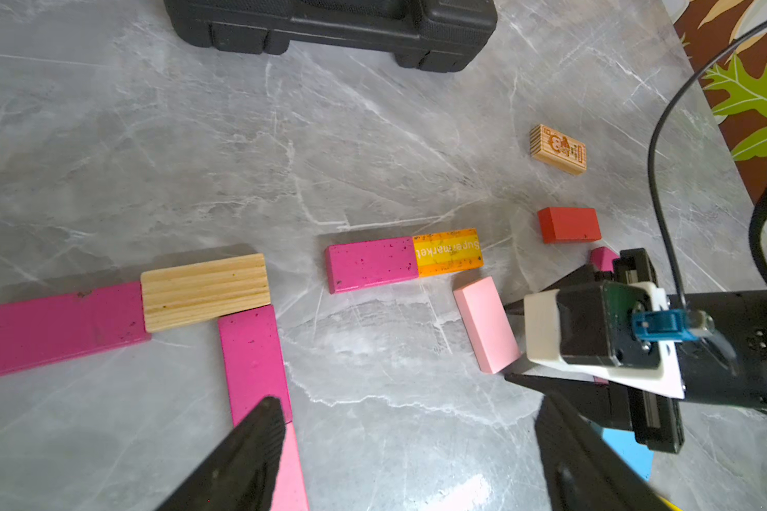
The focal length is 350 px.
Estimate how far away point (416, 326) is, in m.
0.25
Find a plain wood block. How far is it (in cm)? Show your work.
Pixel: (203, 291)
Edges: (200, 263), (209, 319)
Apparent span = √((209 − 200)² + (319 − 263)²) = 57 px
Physical span ≈ 2.9 cm
Depth = focal length × physical span / apparent span = 350 × 2.9 / 57 = 17.8 cm
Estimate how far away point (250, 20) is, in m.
0.22
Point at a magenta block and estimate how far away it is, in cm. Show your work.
Pixel: (30, 334)
Edges: (51, 297), (61, 360)
Apparent span = √((61 − 51)² + (360 − 297)²) = 64 px
Physical span ≈ 2.8 cm
Depth = focal length × physical span / apparent span = 350 × 2.8 / 64 = 15.3 cm
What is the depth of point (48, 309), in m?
0.16
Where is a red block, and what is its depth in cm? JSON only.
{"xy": [565, 224], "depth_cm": 31.7}
